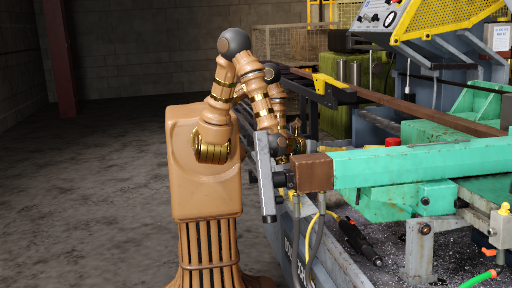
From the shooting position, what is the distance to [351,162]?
1171 millimetres

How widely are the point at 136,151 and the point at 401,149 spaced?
161.32 inches

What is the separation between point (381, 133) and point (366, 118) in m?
0.21

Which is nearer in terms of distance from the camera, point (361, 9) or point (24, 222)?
point (361, 9)

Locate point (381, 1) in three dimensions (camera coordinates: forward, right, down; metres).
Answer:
(2.281, 0.601, -0.682)

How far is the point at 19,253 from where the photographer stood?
9.147ft

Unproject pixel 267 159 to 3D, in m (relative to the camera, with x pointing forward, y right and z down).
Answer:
(1.168, 0.028, 0.038)

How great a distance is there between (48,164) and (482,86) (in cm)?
406.6

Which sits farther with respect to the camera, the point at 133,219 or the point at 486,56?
the point at 133,219

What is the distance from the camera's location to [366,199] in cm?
136.0

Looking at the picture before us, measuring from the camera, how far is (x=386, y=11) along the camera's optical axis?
2.18 metres

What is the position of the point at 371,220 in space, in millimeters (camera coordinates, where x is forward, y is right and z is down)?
(1379, 334, 221)

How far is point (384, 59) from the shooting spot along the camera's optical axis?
461.3 cm

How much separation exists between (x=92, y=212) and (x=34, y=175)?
130.5cm

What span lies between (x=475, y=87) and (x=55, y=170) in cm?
379.1

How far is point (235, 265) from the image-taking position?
171.0 cm

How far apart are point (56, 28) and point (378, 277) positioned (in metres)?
6.82

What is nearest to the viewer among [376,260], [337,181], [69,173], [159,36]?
[337,181]

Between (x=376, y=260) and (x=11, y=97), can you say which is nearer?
(x=376, y=260)

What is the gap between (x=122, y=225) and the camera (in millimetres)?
3110

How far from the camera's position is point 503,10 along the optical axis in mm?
8755

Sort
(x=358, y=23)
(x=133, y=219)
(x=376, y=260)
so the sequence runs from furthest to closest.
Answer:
(x=133, y=219)
(x=358, y=23)
(x=376, y=260)

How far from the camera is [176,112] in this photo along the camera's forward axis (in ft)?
5.34
